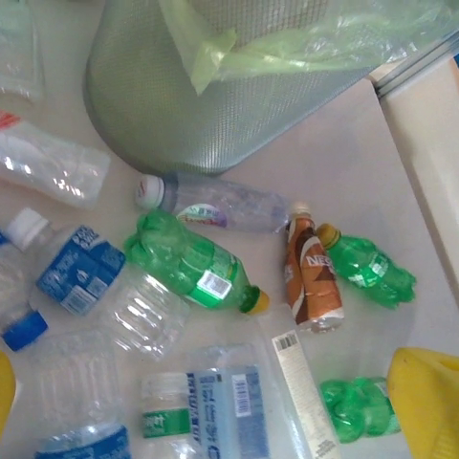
Query: If the green bottle near x=193, y=263 were moved to the other side of the brown bottle near x=311, y=277, which way would it travel in the picture, right or left?
(A) left
(B) right
Result: B
Query: Trimming the picture from its left side, which would disappear sooner: the green bottle near x=193, y=263 or the brown bottle near x=311, y=277?
(A) the brown bottle
(B) the green bottle
Result: B
